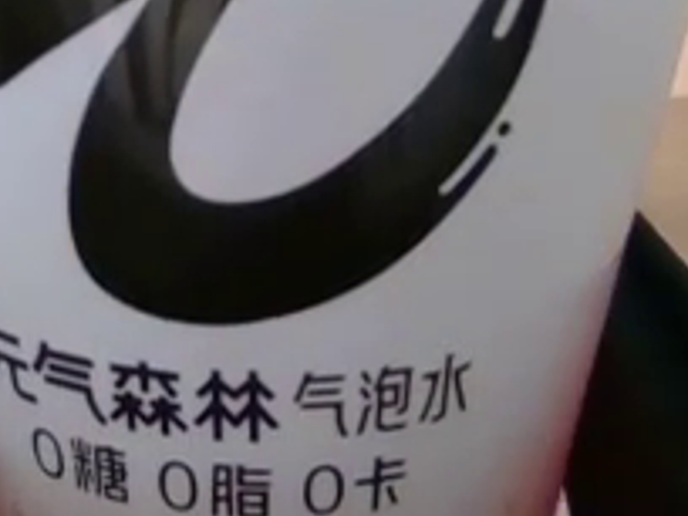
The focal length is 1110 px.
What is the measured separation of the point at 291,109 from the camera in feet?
0.229

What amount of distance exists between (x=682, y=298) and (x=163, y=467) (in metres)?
0.050

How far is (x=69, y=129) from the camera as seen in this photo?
7.0 centimetres

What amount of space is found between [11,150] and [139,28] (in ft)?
0.044

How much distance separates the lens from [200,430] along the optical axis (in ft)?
0.272

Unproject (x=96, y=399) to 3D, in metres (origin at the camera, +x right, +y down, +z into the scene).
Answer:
(-0.019, 0.011, 0.082)

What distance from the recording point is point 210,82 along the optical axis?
0.224 feet

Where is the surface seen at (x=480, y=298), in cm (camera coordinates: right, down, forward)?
(0.9, 0.3, 8.3)

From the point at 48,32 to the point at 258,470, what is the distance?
0.037 m

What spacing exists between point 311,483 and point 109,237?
26mm

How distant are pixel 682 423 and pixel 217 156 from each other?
46 mm

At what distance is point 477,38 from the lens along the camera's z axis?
2.77 inches

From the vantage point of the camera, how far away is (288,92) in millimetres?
69

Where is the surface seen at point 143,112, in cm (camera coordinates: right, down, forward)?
(-1.3, -0.9, 6.9)

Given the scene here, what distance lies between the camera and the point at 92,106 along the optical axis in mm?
69

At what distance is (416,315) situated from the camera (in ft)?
0.265

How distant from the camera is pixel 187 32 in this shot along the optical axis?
0.066 metres

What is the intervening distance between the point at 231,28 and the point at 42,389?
34 mm
